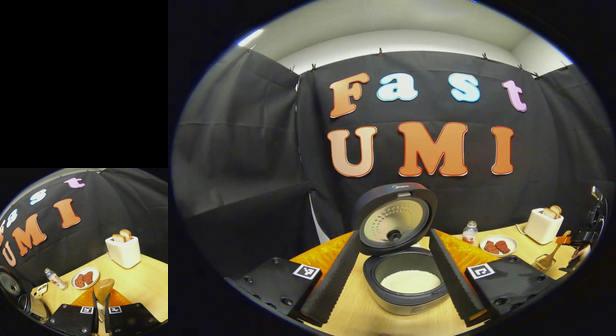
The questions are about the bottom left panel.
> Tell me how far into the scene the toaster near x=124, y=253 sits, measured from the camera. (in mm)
298 millimeters
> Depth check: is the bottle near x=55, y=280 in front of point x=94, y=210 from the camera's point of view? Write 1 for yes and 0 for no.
1
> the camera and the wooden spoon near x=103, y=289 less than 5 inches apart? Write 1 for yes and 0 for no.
1
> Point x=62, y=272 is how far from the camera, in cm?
67.9 centimeters
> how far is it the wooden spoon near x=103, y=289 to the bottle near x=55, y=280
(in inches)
15.3 inches
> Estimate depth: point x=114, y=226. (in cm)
61.8 centimeters
